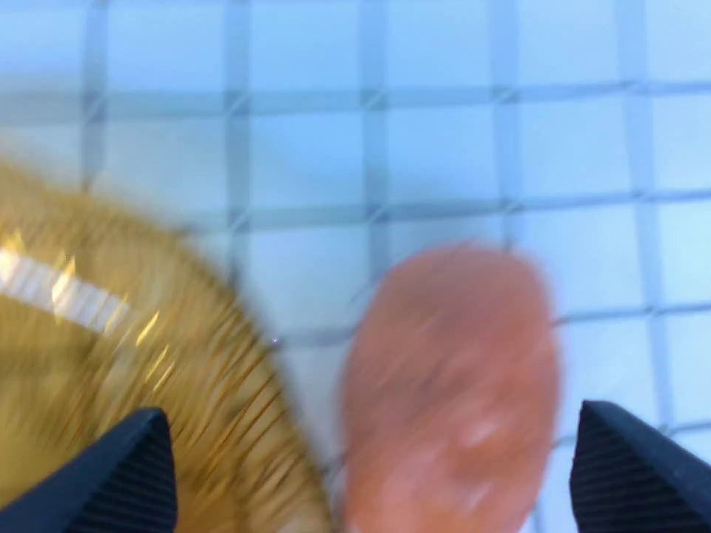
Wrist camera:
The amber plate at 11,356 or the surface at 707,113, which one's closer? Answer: The amber plate at 11,356.
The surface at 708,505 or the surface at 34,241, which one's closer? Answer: The surface at 708,505.
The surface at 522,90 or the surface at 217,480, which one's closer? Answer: The surface at 217,480.
